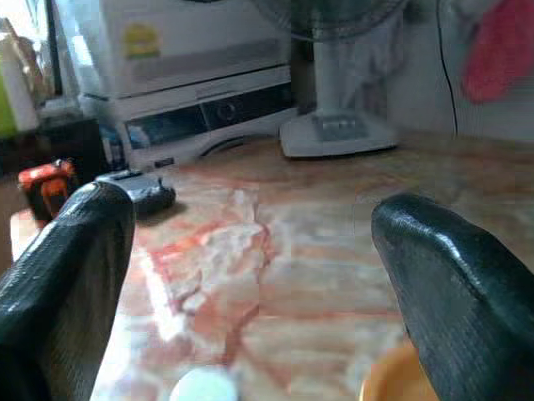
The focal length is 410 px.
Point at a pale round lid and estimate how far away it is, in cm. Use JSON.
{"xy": [205, 398], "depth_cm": 16.1}
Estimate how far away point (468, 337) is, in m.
0.07
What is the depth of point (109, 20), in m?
0.98
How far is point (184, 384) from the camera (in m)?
0.17
